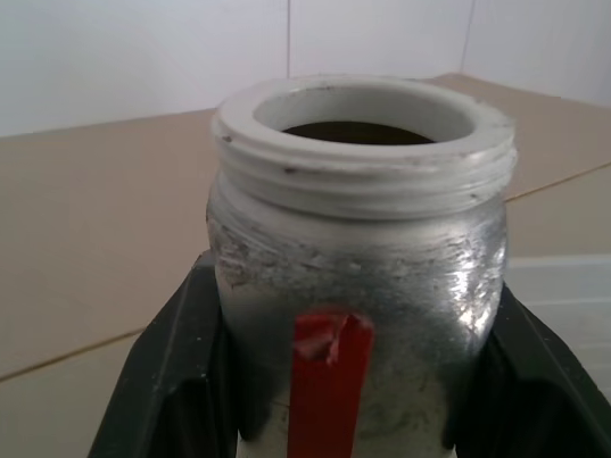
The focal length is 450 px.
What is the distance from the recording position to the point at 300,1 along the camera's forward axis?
0.699 m

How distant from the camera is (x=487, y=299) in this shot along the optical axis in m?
0.062

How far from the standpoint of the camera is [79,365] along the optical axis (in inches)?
8.42

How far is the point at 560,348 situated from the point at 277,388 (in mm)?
41

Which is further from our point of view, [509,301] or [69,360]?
[69,360]

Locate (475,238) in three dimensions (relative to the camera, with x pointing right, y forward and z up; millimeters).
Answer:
(22, 58, -1)

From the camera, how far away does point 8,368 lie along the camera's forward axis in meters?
0.210

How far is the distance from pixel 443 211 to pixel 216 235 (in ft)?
0.098

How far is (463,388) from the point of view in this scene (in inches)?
2.62

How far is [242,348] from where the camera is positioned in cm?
6.4

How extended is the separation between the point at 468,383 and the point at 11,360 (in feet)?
0.748

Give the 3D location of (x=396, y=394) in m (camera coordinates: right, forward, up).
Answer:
(0.012, 0.061, -0.023)

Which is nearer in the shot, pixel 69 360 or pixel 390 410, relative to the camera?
pixel 390 410

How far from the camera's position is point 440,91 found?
6.7 cm

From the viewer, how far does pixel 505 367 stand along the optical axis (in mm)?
62

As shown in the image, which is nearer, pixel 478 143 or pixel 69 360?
pixel 478 143

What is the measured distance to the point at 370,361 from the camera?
59 millimetres

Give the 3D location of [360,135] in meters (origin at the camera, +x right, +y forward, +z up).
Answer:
(0.009, 0.072, 0.015)

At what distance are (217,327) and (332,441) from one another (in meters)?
0.023

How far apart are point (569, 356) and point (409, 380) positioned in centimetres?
2.3

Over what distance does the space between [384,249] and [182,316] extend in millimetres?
31
